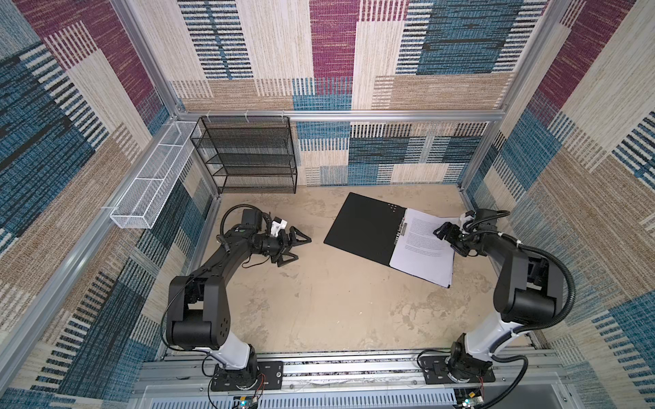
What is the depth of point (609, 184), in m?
0.609
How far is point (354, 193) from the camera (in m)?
1.218
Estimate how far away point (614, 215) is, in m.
0.603
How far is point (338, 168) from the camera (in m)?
1.198
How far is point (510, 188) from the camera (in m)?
0.953
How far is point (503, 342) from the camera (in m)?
0.552
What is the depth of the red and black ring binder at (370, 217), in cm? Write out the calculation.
True size ~ 28.6 cm
Endpoints: (339, 207), (402, 227)
Apparent size = sqrt((402 - 339)**2 + (227 - 207)**2) = 66 px
Focal length ~ 260 px
Distance from the camera = focal length * true size / apparent size = 260 * 28.6 / 66 = 112.7 cm
